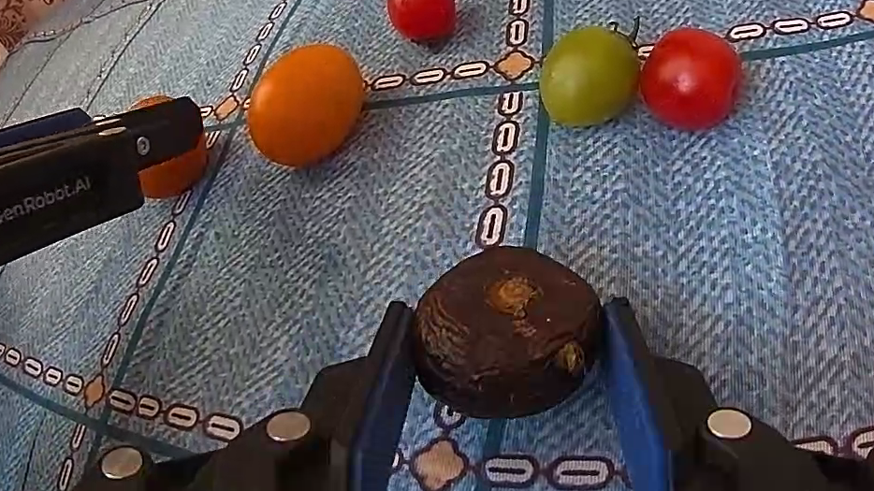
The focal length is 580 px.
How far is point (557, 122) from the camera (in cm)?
16.5
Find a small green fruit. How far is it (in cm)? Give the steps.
Location: (589, 73)
Edge pixels: (589, 26), (589, 124)
Size in the image = 124 - 26 = 98 px
Real size ≈ 2.8 cm
Distance = focal length · real size / size in the image = 580 · 2.8 / 98 = 16.6 cm
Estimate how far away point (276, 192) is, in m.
0.184
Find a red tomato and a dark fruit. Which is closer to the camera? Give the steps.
Red tomato: pixel (692, 73), depth ≈ 14.5 cm
Dark fruit: pixel (505, 326), depth ≈ 10.6 cm
Compare the depths: 10.6 < 14.5
Answer: dark fruit
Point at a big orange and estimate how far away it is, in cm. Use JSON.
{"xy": [308, 98], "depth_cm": 17.1}
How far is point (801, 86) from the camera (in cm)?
15.2
